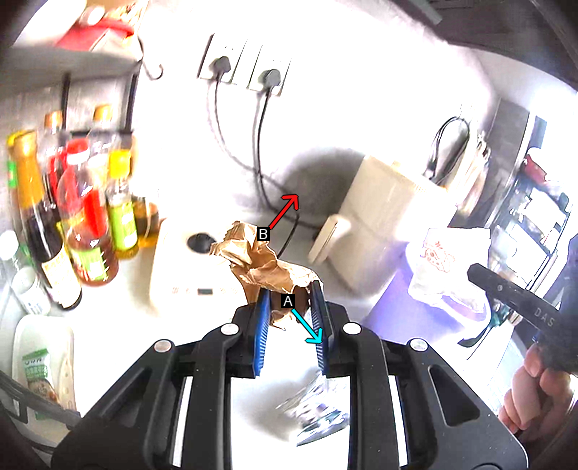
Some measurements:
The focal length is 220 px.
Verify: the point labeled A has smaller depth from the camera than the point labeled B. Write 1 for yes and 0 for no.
1
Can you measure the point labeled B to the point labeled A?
44.1 centimetres.
